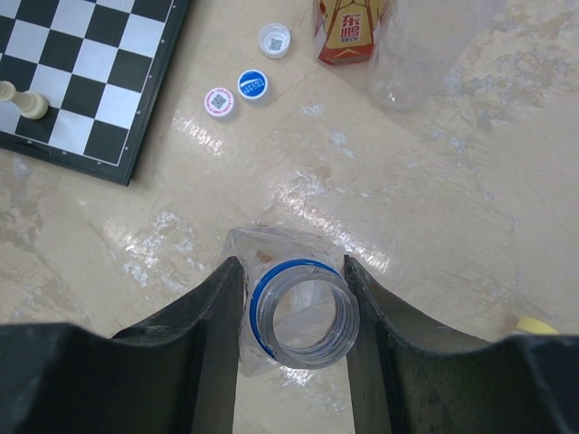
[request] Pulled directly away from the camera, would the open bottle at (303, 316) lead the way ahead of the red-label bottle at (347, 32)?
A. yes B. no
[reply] B
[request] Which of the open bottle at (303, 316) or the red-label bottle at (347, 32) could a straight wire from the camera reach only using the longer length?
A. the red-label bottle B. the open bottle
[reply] A
